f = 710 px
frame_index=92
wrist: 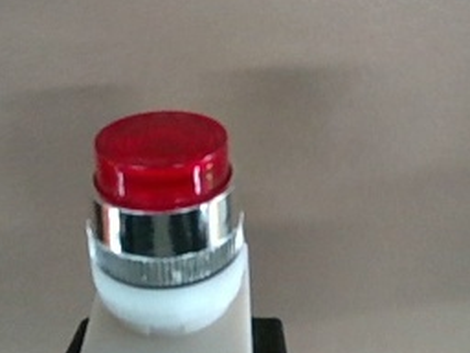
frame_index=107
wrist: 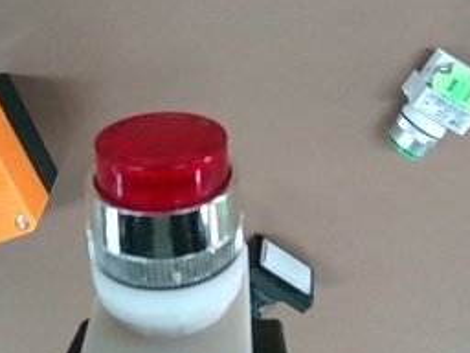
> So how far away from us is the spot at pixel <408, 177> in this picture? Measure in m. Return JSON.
{"value_m": 0.464}
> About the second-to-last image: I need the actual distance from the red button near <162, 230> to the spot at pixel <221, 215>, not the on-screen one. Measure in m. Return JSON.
{"value_m": 0.011}
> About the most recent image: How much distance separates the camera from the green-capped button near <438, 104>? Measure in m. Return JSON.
{"value_m": 0.408}
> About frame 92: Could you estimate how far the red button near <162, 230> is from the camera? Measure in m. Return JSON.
{"value_m": 0.119}
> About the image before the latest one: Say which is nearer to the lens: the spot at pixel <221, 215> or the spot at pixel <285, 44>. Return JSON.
{"value": "spot at pixel <221, 215>"}
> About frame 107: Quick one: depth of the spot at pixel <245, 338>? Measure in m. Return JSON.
{"value_m": 0.131}
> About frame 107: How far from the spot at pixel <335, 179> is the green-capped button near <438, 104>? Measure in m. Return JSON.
{"value_m": 0.087}
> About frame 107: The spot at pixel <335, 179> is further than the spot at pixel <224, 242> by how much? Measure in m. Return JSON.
{"value_m": 0.338}
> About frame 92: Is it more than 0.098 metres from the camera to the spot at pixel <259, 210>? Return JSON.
{"value": true}
